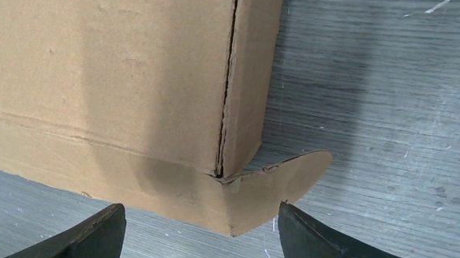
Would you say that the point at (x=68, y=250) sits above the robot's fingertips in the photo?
No.
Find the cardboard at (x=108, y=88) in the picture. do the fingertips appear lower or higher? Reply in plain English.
The fingertips are lower in the picture.
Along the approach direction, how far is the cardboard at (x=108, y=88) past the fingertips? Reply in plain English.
Approx. 3.3 centimetres.
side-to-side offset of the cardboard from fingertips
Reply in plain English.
Probably 4.0 centimetres left.
